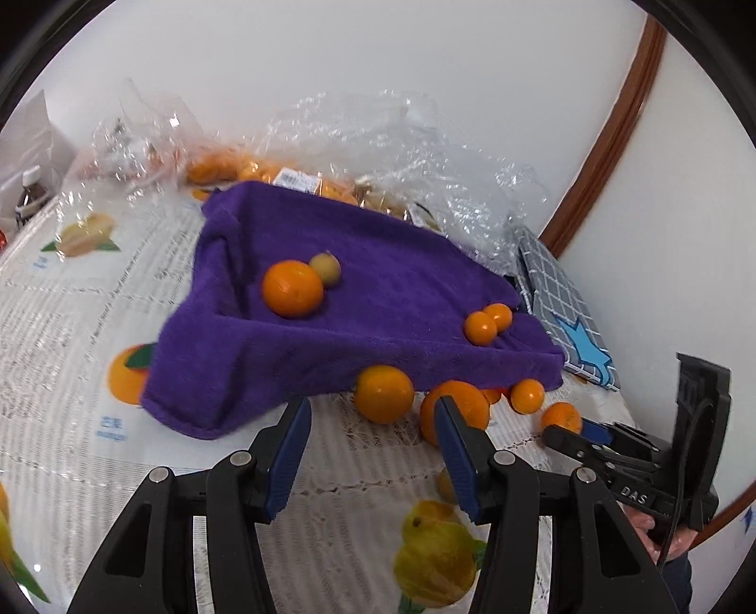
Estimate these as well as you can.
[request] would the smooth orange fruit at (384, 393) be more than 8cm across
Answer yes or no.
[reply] No
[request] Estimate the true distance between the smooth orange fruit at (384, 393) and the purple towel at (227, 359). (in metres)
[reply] 0.082m
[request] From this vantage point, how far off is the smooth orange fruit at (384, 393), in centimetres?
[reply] 15.2cm
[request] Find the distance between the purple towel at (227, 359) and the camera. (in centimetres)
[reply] 11.9cm
